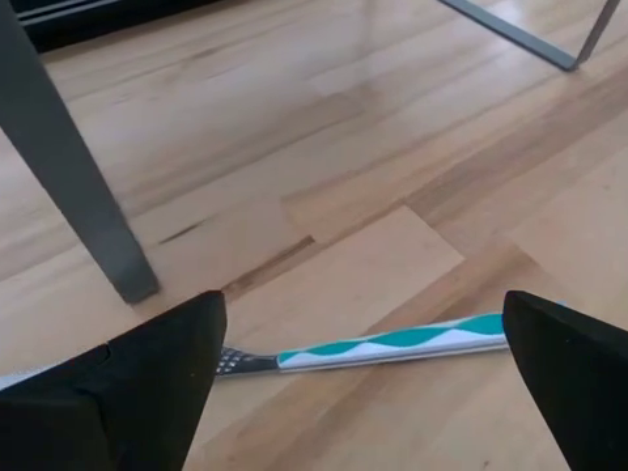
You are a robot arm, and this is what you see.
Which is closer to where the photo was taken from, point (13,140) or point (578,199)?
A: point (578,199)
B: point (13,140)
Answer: B: point (13,140)
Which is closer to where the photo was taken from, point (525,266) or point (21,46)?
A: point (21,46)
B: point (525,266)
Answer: A: point (21,46)
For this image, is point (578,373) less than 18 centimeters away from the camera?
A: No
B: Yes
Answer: B: Yes
